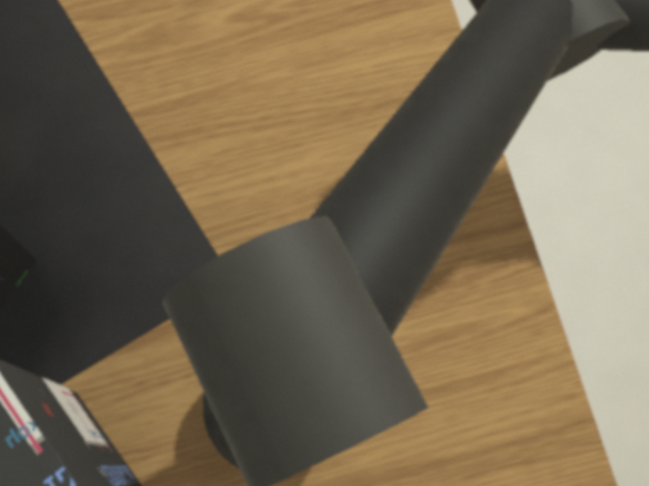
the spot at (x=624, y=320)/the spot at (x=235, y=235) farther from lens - the spot at (x=624, y=320)
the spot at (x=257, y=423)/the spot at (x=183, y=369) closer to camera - the spot at (x=257, y=423)
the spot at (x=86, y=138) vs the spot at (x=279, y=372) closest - the spot at (x=279, y=372)
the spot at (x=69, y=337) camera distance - 55 centimetres
